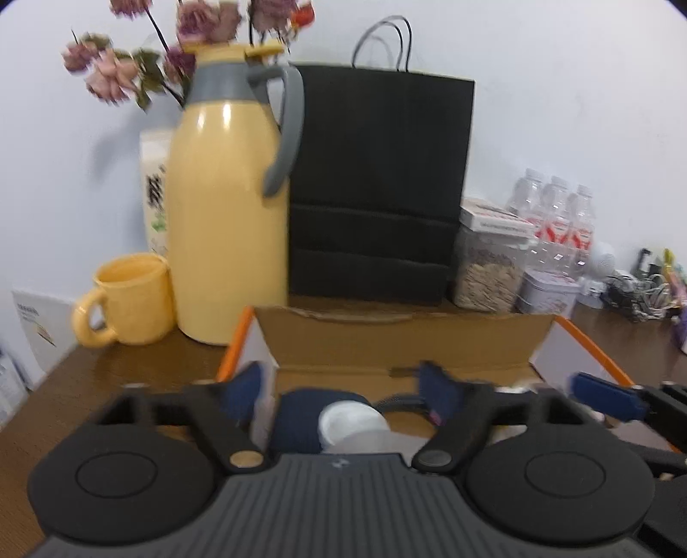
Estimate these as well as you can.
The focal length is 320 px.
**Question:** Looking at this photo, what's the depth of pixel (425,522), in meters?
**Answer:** 0.041 meters

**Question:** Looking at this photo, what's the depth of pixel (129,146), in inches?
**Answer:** 19.0 inches

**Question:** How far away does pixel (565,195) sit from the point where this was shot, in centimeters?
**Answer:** 47.4 centimeters

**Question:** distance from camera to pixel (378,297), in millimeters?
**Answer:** 461 millimeters

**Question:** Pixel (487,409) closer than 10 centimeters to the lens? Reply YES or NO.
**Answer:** YES

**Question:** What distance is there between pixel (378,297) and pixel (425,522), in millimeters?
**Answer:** 422 millimeters

